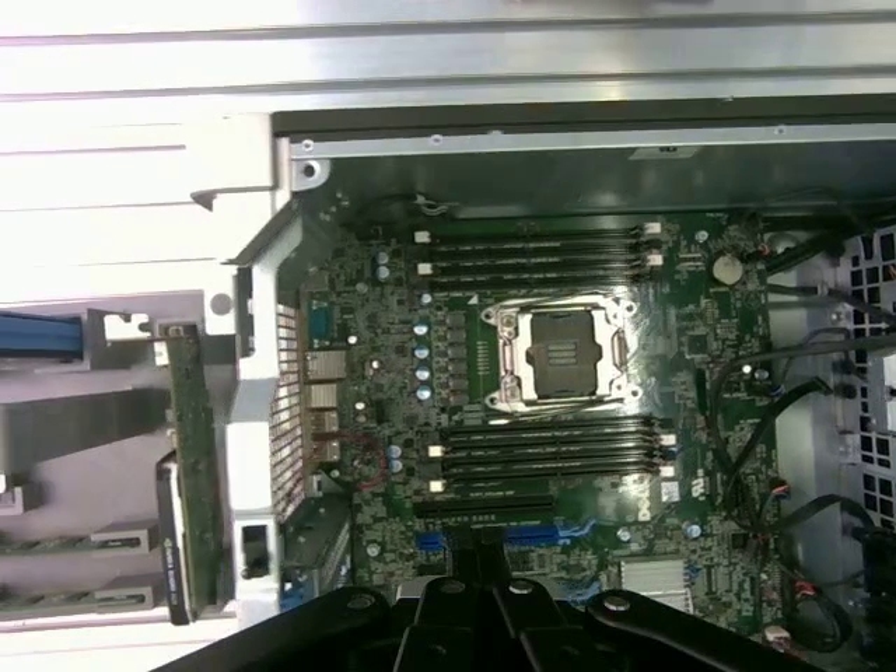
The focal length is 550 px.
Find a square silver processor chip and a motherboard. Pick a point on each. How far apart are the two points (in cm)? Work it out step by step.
Square silver processor chip: pixel (562, 346), depth ≈ 36.1 cm
Motherboard: pixel (508, 371), depth ≈ 35.8 cm
Offset in the image plane ≈ 3.9 cm
Depth offset = 36.1 - 35.8 = 0.3 cm
Total distance = √(offset in the image plane² + depth offset²) = √(3.9² + 0.3²) = 3.9 cm
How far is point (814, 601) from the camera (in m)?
0.361
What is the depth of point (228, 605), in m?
0.370
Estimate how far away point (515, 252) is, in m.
0.362
